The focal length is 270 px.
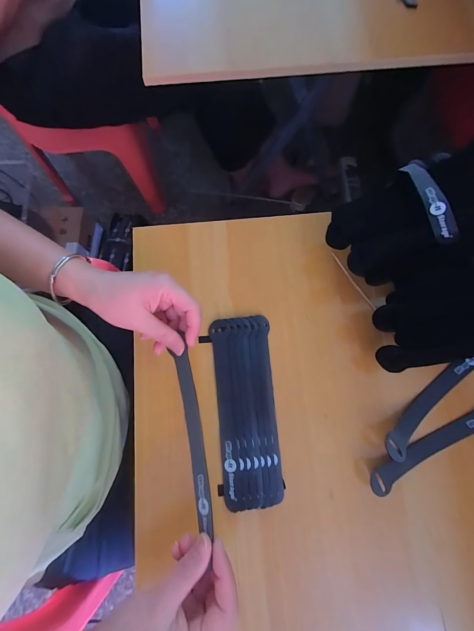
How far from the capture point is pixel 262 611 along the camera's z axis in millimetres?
435

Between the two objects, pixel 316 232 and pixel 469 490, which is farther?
pixel 469 490

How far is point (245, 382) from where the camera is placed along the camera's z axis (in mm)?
320

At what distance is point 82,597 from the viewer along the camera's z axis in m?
0.33

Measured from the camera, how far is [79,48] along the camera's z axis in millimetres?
500

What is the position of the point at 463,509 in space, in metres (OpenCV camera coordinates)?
(0.366, 0.312, 0.441)

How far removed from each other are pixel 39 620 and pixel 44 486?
27.1cm

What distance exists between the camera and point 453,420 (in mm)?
320

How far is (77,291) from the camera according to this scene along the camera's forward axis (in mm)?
254

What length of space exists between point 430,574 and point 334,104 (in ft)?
3.84

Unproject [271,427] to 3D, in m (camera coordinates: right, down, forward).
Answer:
(0.038, 0.125, 0.305)

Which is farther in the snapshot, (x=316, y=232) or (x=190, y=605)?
(x=316, y=232)

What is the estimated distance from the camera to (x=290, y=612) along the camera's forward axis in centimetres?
42.5

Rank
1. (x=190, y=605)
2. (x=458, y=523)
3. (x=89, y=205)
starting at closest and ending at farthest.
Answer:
(x=190, y=605) → (x=458, y=523) → (x=89, y=205)

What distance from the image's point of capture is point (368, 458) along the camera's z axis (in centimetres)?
31.9

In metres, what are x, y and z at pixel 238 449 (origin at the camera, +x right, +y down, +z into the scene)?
(0.002, 0.145, 0.295)

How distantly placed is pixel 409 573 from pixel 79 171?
132.2cm

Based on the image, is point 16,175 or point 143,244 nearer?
point 143,244

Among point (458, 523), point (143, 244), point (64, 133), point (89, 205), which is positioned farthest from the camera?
point (89, 205)

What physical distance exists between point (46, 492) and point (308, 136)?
117.4cm

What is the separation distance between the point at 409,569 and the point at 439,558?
1.83 inches

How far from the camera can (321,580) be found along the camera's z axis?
455mm

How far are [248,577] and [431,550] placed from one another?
0.30m
